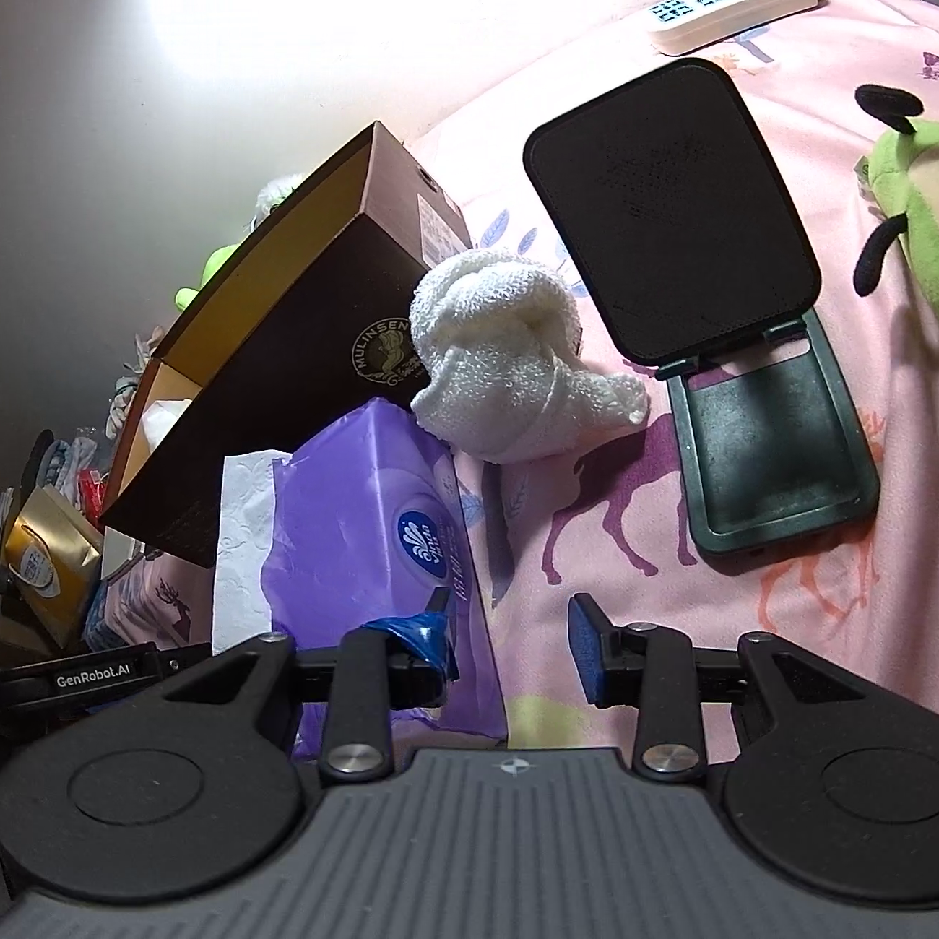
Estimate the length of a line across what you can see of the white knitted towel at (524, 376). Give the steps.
Actual size ~ 8.9 cm
Edge pixels: (500, 250), (540, 458)
Size in the image = sqrt((540 - 500)**2 + (458 - 250)**2) = 212 px
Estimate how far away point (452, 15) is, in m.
0.467
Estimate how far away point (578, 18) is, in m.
0.475
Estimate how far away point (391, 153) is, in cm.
31.7
